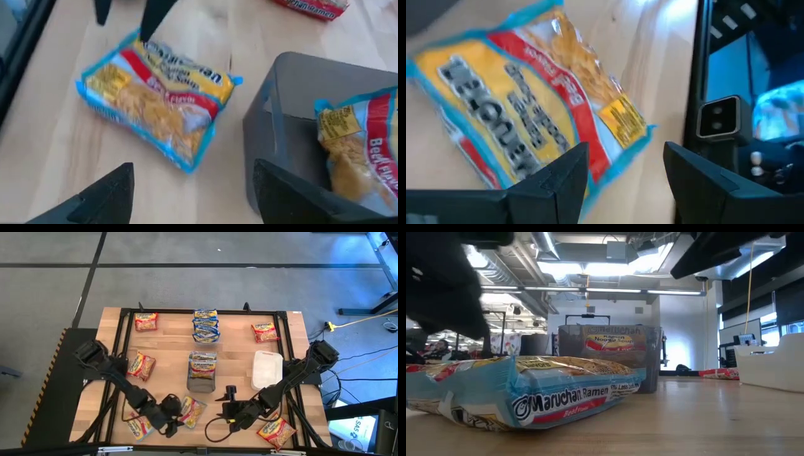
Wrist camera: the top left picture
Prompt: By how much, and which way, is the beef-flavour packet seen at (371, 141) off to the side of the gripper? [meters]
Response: Something like 0.162 m right.

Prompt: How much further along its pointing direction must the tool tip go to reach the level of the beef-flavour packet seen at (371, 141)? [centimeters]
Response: Around 9.9 cm forward.

